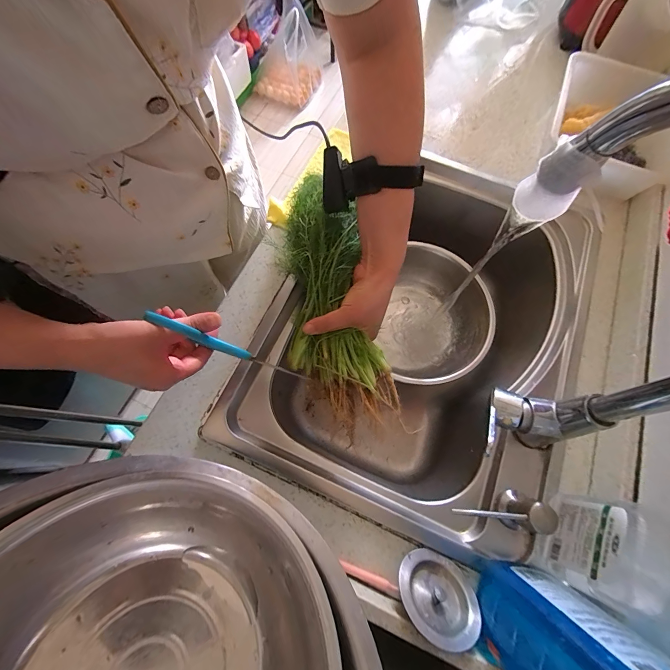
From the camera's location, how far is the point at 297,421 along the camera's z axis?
0.573 m

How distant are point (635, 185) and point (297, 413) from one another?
676 millimetres

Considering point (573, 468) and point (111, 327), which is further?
point (573, 468)

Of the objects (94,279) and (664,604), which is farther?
(94,279)

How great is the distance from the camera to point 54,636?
0.847 ft

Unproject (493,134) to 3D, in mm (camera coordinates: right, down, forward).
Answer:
(294, -372, 596)

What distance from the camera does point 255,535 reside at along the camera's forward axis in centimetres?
30.4

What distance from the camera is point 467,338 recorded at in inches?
22.96

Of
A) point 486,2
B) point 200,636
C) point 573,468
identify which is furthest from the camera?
point 486,2

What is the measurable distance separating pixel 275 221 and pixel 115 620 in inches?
19.44

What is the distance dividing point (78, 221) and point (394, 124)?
0.338 m

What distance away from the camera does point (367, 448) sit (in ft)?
1.846

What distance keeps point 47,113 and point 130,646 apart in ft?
1.340

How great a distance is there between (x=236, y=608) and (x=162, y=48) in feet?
1.524

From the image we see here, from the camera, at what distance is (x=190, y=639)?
0.937 ft

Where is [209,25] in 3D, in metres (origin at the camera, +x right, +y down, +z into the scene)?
(-0.099, -0.244, 0.254)

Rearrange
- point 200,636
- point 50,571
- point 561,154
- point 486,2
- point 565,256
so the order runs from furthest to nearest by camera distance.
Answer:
point 486,2 > point 565,256 > point 200,636 > point 50,571 > point 561,154

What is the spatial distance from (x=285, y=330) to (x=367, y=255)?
15.9cm

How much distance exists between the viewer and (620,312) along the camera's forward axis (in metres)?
0.464

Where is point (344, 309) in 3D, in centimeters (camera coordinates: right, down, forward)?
(1.1, -3.0, 37.8)

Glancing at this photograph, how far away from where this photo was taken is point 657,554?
0.276 metres

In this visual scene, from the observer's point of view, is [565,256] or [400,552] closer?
[400,552]

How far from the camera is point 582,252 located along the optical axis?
0.504 m
